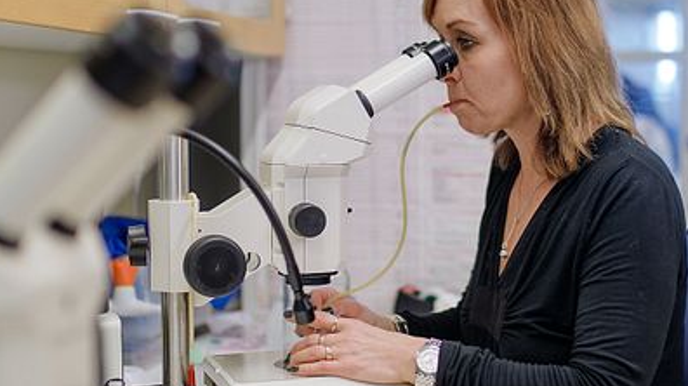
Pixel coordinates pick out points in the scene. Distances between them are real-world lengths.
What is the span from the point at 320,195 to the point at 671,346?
1.68 ft

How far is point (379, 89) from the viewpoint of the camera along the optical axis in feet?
4.87

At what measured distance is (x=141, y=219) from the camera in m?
2.24

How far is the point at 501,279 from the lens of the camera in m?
1.57

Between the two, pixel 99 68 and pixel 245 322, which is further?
pixel 245 322

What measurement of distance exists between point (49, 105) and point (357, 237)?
1.94m

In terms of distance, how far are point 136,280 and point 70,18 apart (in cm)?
77

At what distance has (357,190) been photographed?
8.16 feet

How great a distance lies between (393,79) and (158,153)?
1.06ft

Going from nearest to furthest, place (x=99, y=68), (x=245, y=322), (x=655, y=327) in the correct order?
(x=99, y=68) < (x=655, y=327) < (x=245, y=322)

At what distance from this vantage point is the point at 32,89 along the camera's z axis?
2.19 m

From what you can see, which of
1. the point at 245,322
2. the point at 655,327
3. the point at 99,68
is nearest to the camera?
the point at 99,68

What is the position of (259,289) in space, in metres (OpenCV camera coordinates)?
(-0.19, 0.22, 2.57)

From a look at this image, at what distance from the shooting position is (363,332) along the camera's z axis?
55.5 inches

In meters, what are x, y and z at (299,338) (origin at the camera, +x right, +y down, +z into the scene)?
(-0.06, 0.21, 1.61)

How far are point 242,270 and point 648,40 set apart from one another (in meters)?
2.44

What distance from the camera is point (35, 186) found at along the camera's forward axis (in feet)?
1.90

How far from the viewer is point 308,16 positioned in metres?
2.50

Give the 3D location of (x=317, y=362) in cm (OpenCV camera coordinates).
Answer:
(-3, 21, 139)

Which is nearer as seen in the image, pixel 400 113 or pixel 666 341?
pixel 666 341

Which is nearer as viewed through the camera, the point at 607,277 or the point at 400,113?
the point at 607,277

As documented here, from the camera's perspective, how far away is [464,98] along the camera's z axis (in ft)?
5.25

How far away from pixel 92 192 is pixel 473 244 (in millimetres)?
1872
